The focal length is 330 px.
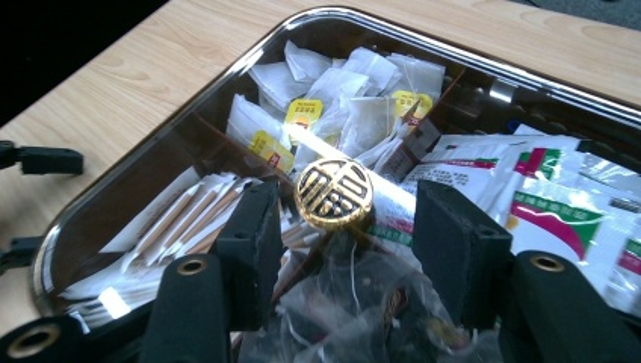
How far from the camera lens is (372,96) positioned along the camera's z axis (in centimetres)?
21.1

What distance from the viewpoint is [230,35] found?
1.119 ft

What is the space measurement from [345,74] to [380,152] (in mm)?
64

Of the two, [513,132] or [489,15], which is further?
[489,15]

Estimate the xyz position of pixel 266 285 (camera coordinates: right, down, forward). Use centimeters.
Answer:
(-1.3, 2.5, 7.9)

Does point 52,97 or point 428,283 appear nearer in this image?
point 428,283

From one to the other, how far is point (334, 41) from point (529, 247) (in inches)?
7.30

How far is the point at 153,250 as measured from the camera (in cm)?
19.2

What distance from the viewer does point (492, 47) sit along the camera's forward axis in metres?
0.274

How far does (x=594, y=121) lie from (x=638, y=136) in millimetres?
19

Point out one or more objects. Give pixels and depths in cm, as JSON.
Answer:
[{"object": "gold knob", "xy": [333, 192], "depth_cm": 14.0}]

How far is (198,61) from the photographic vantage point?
1.077 ft

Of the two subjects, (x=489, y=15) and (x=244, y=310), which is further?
(x=489, y=15)

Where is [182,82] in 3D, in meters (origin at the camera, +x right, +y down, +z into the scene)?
(-0.133, -0.096, 0.317)

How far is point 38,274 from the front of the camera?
166 millimetres

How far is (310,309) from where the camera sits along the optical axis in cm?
14.2

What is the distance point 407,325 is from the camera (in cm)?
13.4

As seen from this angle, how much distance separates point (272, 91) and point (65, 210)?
140 mm
